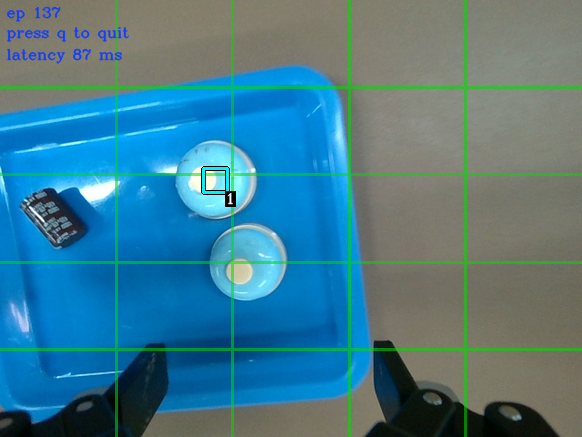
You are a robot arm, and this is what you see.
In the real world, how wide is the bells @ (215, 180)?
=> 6.3 centimeters.
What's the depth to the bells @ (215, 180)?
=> 26.4 centimeters.
